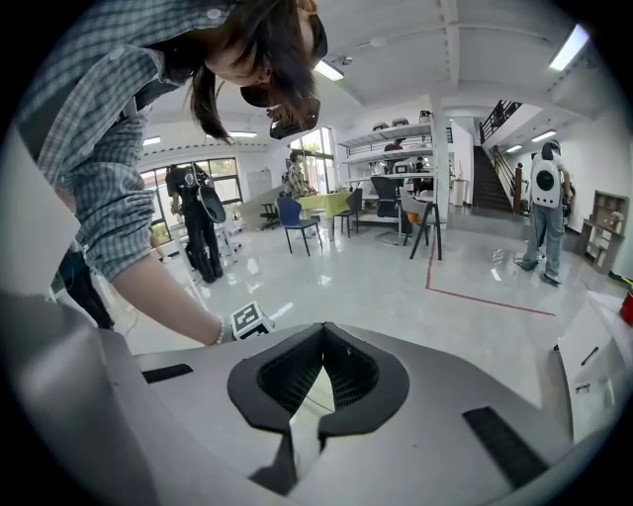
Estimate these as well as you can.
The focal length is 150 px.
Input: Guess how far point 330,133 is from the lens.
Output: 5.07 m.
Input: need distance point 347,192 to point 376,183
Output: 0.88 m.
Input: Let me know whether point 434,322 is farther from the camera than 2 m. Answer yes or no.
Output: No.
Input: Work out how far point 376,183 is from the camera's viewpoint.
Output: 2.00 m.
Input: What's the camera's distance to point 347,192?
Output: 2.81 m.
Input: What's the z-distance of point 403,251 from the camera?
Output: 1.80 m.
